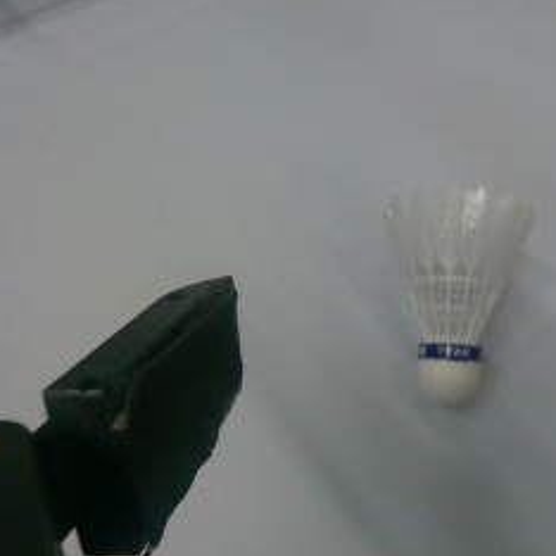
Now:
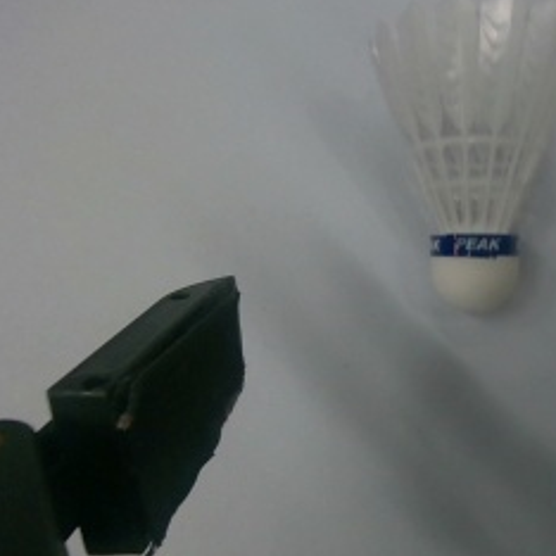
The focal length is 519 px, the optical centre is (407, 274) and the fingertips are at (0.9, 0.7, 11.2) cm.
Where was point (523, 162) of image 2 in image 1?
[488, 296]
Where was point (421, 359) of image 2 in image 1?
[403, 440]
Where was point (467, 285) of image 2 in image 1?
[444, 381]
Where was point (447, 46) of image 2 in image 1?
[440, 216]
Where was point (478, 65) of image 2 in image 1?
[460, 230]
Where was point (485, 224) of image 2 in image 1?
[460, 337]
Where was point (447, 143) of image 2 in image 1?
[436, 279]
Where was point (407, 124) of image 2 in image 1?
[408, 264]
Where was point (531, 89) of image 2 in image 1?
[494, 248]
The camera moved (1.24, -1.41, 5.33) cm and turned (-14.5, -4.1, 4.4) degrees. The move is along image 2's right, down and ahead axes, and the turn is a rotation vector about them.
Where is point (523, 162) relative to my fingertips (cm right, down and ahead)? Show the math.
In image 1: (488, 296)
Lens distortion: small
Corrected for the turn = (488, 296) rotated by (14.5, 4.1, -4.4) degrees = (525, 154)
Parallax in y = 154 − 162 = -8 px, too small to triangulate
Estimated depth ≈ 13.8 cm
Right of the camera = (x − centre x) × depth / focal length = (523 − 407) × 13.8 / 519 = 3.1 cm
Down from the camera = (y − centre y) × depth / focal length = (162 − 274) × 13.8 / 519 = -3.0 cm
Offset = (right, down, depth) − fingertips = (3.1, -3.0, 13.8) − (0.9, 0.7, 11.2) = (2.2, -3.7, 2.6) cm
Between the fingers? no
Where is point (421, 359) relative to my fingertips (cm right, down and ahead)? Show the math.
In image 1: (403, 440)
Lens distortion: small
Corrected for the turn = (403, 440) rotated by (14.5, 4.1, -4.4) degrees = (447, 302)
Parallax in y = 302 − 359 = -57 px
Pixels from centre = 302 − 274 = 28 px
Depth = (focal length × move down − pixels from centre × move ahead) / parallax = (519 × (-1.41) − 28 × 5.33) / (-57) = (-731.79 − 149.24) / (-57) = -881.03 / (-57) = 15.5 cm
Right of the camera = (x − centre x) × depth / focal length = (421 − 407) × 15.5 / 519 = 0.4 cm
Down from the camera = (y − centre y) × depth / focal length = (359 − 274) × 15.5 / 519 = 2.5 cm
Offset = (right, down, depth) − fingertips = (0.4, 2.5, 15.5) − (0.9, 0.7, 11.2) = (-0.5, 1.8, 4.3) cm
Between the fingers? no
